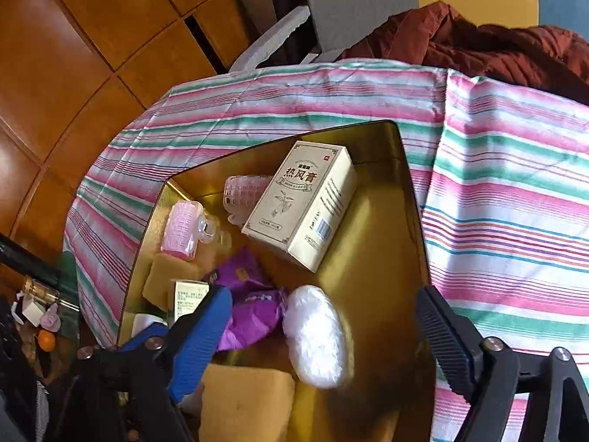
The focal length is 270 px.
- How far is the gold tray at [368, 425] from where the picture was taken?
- I'd estimate 150 millimeters.
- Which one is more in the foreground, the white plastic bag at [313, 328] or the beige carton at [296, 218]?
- It's the white plastic bag.
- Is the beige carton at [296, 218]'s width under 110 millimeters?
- yes
